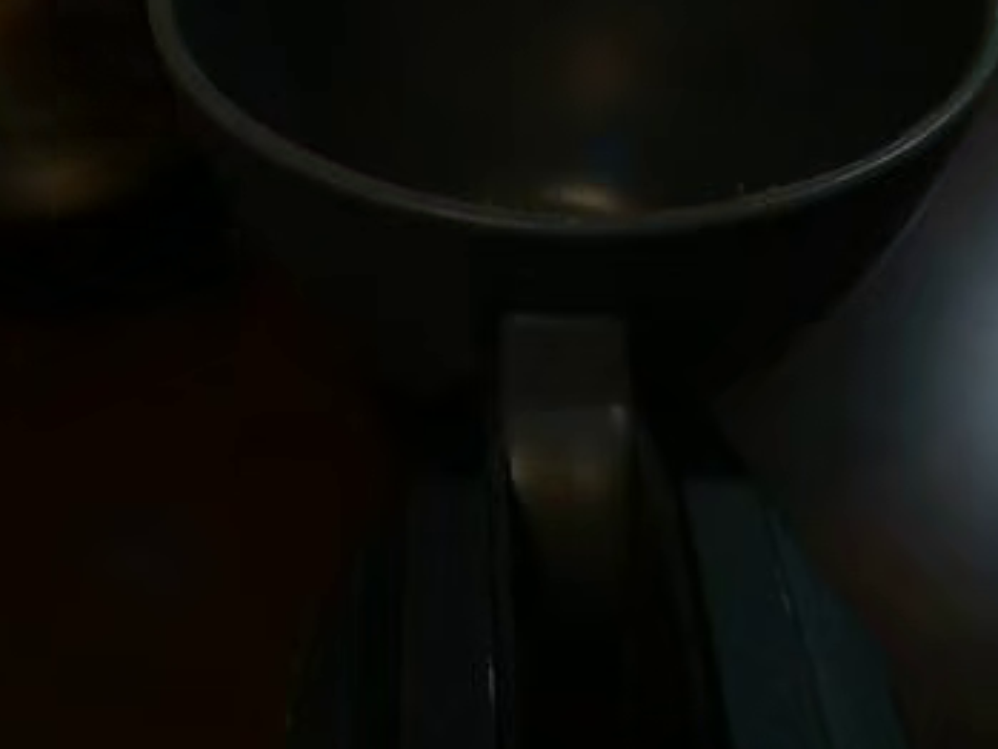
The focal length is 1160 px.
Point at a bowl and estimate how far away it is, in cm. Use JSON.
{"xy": [581, 18], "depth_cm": 18.2}
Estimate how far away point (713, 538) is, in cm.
8.1
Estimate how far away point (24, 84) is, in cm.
18.0
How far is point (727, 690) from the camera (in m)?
0.07
